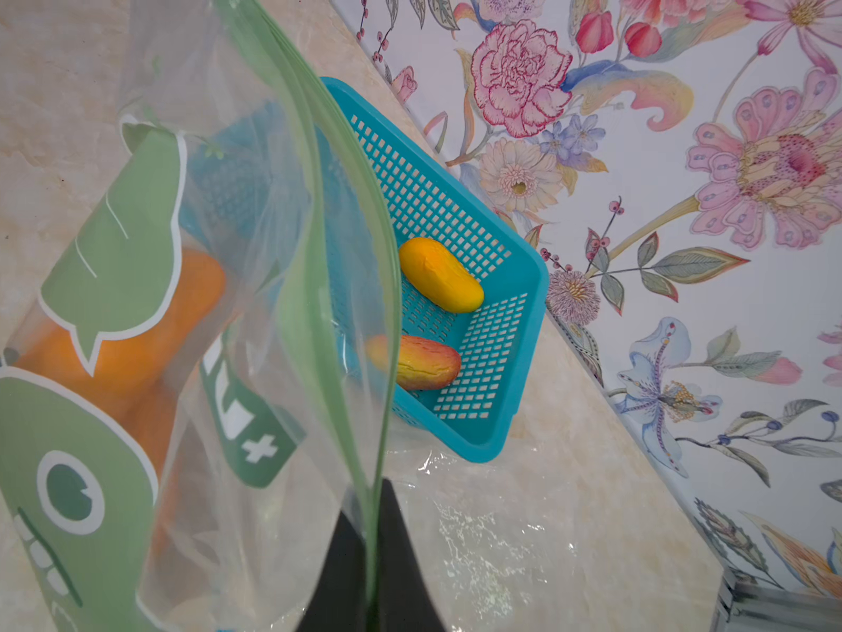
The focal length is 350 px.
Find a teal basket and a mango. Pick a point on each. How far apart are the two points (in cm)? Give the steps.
Teal basket: pixel (467, 413), depth ≈ 34.9 cm
Mango: pixel (435, 273), depth ≈ 42.8 cm
Offset across the image ≈ 13.7 cm
Depth offset = 42.8 − 34.9 = 7.9 cm
Straight-line distance = √(offset across the image² + depth offset²) = √(13.7² + 7.9²) = 15.8 cm
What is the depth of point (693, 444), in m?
0.508
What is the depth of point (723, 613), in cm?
49.1
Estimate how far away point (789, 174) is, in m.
0.349
